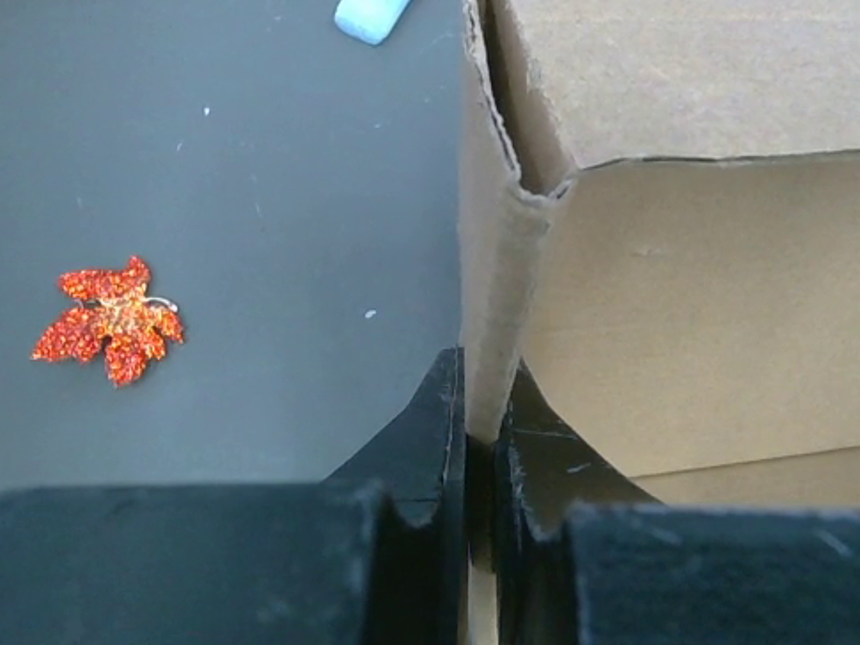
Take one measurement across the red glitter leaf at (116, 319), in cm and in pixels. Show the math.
Real size ~ 3.6 cm
Edges: (105, 355), (137, 258)
Size in the image = sqrt((137 - 105)**2 + (355 - 258)**2) = 102 px
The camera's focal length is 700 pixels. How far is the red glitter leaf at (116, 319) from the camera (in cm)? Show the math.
Depth = focal length * real size / size in the image = 700 * 3.6 / 102 = 24.7 cm
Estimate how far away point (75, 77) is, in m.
0.27
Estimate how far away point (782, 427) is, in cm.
20.6
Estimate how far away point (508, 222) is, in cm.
7.1
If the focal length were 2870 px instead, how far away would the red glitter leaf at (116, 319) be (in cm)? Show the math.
Depth = focal length * real size / size in the image = 2870 * 3.6 / 102 = 101.3 cm
